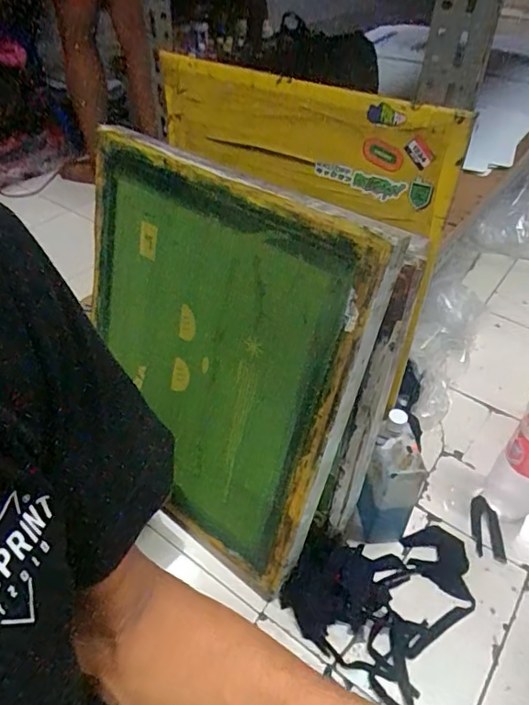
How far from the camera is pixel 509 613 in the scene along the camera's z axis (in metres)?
0.758

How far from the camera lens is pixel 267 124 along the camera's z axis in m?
0.684

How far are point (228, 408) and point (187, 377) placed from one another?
3.07 inches

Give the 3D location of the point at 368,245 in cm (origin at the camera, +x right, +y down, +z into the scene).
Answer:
(10.1, -10.4, 50.5)

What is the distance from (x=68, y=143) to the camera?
5.267 ft

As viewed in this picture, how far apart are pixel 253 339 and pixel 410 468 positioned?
283 mm

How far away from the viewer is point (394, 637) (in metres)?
0.730

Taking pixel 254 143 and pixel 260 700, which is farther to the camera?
pixel 254 143

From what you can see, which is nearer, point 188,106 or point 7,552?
point 7,552

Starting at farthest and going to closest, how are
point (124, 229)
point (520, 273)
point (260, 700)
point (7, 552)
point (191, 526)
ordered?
point (520, 273)
point (191, 526)
point (124, 229)
point (260, 700)
point (7, 552)

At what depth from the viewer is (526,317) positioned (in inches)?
48.56

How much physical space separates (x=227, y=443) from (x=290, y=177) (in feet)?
1.254

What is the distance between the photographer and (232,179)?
57.4 cm

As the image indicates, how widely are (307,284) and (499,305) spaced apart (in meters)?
0.872

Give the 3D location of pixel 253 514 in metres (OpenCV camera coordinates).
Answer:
(-0.016, 0.228, 0.734)

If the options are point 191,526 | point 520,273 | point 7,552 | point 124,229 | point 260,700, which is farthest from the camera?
point 520,273

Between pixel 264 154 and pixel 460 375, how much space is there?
0.618 metres

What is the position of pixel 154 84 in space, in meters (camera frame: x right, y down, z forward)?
(-0.174, -0.426, 0.830)

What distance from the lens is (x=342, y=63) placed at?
0.768 meters

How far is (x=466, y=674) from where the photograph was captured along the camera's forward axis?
70.4 cm

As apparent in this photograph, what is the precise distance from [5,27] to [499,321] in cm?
155.6

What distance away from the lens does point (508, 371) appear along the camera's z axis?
3.581ft

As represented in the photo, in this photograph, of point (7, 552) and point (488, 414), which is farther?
point (488, 414)
